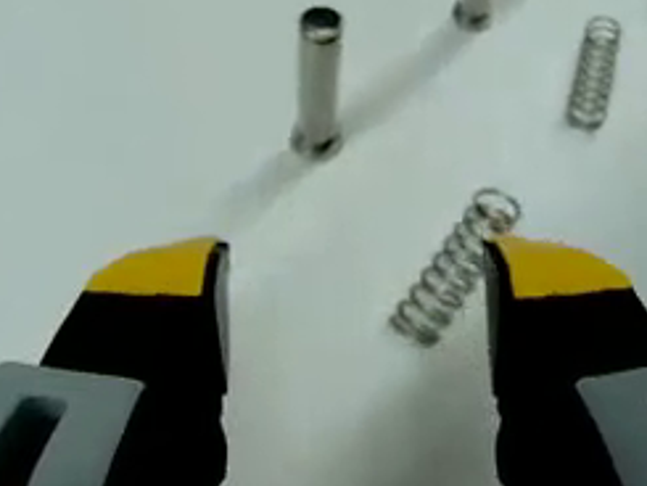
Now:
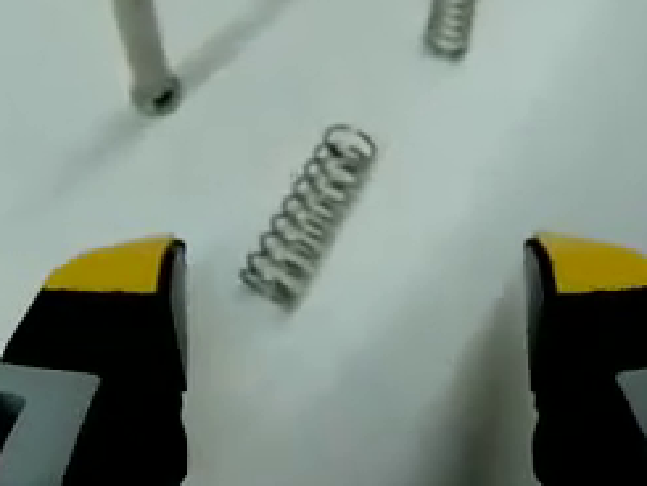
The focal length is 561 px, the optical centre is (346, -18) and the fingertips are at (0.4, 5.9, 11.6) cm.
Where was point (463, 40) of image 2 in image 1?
[600, 113]
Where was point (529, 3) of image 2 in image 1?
out of view
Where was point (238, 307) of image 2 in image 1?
[384, 348]
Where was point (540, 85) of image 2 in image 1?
out of view
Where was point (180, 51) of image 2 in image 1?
[342, 102]
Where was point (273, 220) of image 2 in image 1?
[423, 273]
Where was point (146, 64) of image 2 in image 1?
[316, 116]
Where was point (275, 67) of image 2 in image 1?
[430, 125]
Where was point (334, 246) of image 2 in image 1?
[472, 297]
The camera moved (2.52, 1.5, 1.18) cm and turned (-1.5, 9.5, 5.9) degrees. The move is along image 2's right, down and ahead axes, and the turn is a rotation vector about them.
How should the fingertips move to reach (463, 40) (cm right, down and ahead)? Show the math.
Match in image 1: (600, 113)
Lens distortion: too large to triangulate
Depth by eye ≈ 19.1 cm
Right of the camera = (x - centre x) * depth / focal length = (463 - 346) * 19.1 / 561 = 4.0 cm
Down from the camera = (y - centre y) * depth / focal length = (40 - (-18)) * 19.1 / 561 = 2.0 cm
From the fingertips = (right, down, depth) - fingertips = (4.0, 2.0, 19.1) - (0.4, 5.9, 11.6) = (3.6, -3.9, 7.5) cm
Would the fingertips close on that exact spot? no
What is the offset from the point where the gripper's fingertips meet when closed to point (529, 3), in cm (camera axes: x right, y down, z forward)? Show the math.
Match in image 1: out of view, so can't triangulate
Depth by eye ≈ 21.5 cm
Right of the camera ≈ 7.3 cm
Down from the camera ≈ 0.8 cm
From the fingertips = (right, down, depth) - fingertips = (7.3, 0.8, 21.5) - (0.4, 5.9, 11.6) = (6.9, -5.1, 9.9) cm
Would the fingertips close on that exact spot? no
